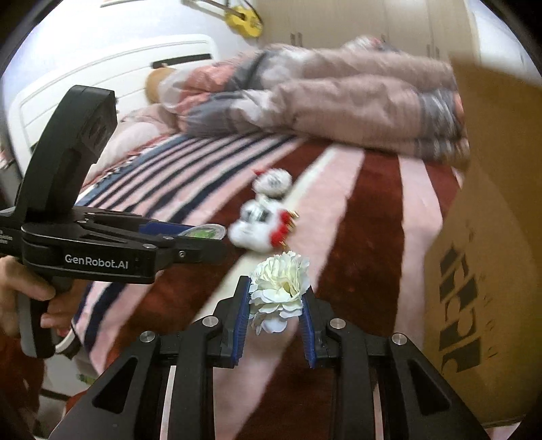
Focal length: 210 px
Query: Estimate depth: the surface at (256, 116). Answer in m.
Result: Depth: 0.491 meters.
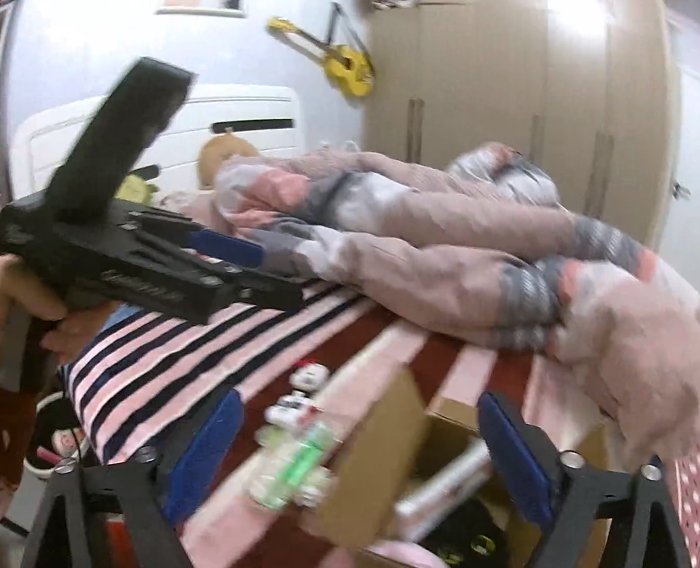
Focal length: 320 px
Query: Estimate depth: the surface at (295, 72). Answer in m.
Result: Depth: 1.598 meters.
